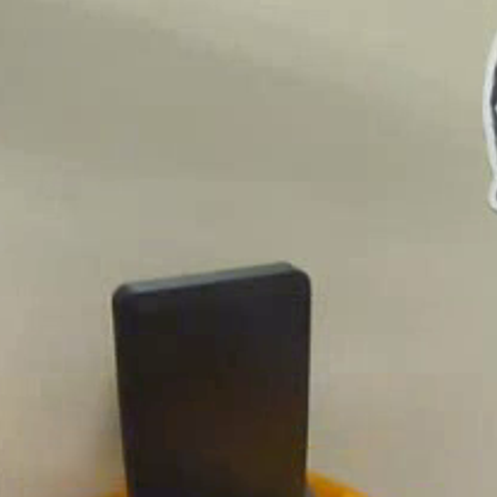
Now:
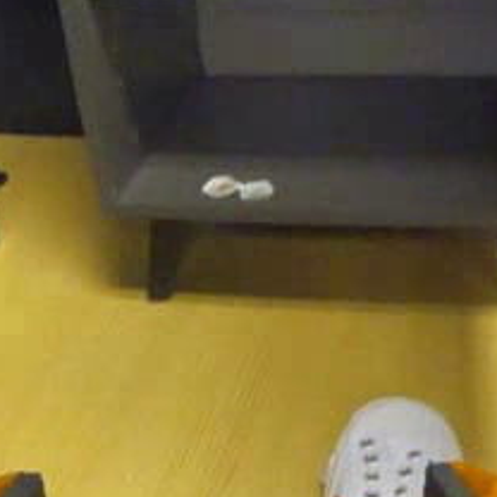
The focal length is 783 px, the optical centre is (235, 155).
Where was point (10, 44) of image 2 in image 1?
out of view
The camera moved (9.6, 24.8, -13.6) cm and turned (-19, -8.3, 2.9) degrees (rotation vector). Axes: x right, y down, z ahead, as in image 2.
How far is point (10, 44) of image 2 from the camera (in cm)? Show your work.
Same point in image 1: out of view, so can't triangulate
Estimated depth ≈ 101.0 cm
